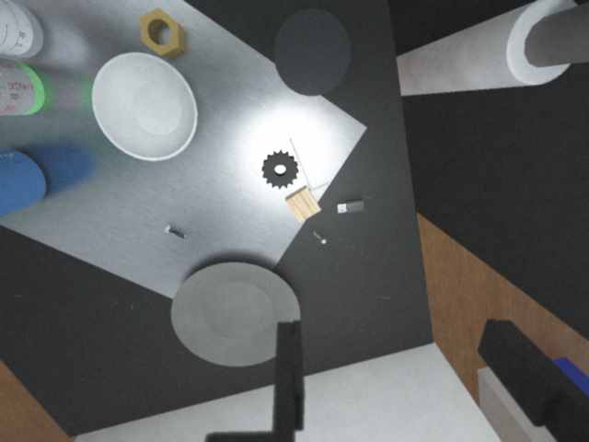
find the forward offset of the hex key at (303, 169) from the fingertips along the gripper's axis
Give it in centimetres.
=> 31.9
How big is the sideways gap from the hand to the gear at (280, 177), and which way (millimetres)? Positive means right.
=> -41
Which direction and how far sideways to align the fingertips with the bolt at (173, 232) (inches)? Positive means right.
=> -7.5
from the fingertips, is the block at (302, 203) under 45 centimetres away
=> Yes
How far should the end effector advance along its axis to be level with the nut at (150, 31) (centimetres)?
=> 30.5
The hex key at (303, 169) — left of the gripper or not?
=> Yes
